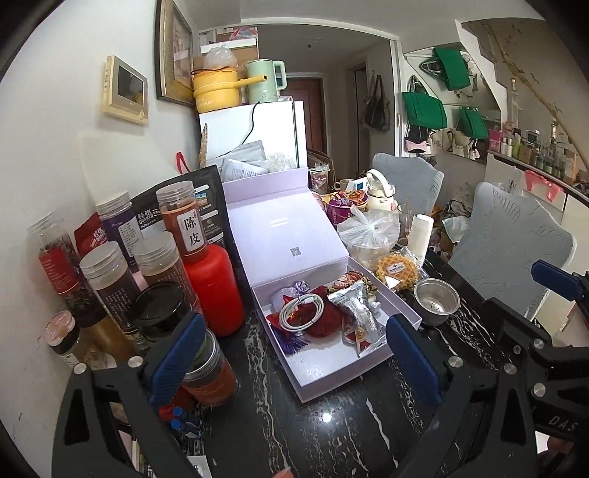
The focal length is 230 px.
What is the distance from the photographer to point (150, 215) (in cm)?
34.1

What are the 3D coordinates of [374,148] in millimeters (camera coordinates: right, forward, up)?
(936, 2309, 1158)

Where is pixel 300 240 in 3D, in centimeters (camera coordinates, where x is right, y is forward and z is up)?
(1.5, 48.9, 1.9)

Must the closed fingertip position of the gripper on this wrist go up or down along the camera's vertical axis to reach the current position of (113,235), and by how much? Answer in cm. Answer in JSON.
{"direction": "up", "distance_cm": 5.4}

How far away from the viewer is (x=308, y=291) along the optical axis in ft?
1.56

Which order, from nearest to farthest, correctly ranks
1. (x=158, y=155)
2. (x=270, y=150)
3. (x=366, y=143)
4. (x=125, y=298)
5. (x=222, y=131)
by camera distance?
(x=125, y=298) < (x=158, y=155) < (x=222, y=131) < (x=270, y=150) < (x=366, y=143)

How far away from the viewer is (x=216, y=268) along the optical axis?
13.09 inches

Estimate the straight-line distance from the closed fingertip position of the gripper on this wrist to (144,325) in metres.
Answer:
0.16

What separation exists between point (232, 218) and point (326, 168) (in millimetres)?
570

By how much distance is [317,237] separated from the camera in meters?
0.50

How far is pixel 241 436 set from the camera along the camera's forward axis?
22.7 cm

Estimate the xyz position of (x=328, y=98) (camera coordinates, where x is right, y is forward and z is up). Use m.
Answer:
(0.591, 3.197, 2.563)

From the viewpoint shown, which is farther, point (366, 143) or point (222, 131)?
point (366, 143)

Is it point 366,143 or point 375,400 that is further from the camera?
point 366,143

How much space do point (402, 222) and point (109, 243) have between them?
0.63 m

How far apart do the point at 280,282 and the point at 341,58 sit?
3174 millimetres

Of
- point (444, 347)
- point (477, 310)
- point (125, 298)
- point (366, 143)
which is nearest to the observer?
point (125, 298)

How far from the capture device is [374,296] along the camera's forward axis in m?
0.41

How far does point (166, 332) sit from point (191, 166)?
1.01 metres

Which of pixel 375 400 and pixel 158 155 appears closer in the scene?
pixel 375 400

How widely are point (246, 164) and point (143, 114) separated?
34.9cm

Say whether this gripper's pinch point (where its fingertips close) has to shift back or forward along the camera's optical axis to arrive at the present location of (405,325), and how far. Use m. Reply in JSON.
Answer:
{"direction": "back", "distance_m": 0.038}

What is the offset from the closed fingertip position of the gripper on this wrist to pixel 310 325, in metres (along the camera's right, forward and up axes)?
(0.027, 0.219, -0.088)

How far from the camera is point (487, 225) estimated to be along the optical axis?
0.55 m

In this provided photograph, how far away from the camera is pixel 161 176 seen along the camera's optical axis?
1.994ft

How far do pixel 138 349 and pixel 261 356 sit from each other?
0.20m

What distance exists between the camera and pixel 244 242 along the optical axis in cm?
46.7
